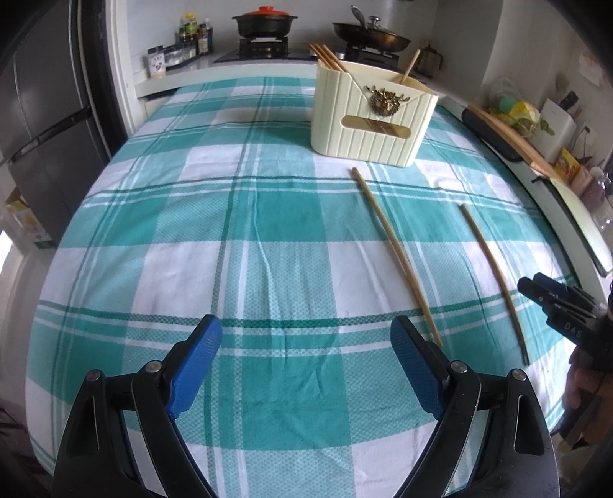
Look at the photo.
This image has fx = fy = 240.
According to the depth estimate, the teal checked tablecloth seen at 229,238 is 8 in from the camera.
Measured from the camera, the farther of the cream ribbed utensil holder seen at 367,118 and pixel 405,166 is pixel 405,166.
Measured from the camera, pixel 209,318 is 4 in away.
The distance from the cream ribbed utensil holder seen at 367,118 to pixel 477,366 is 12 in.
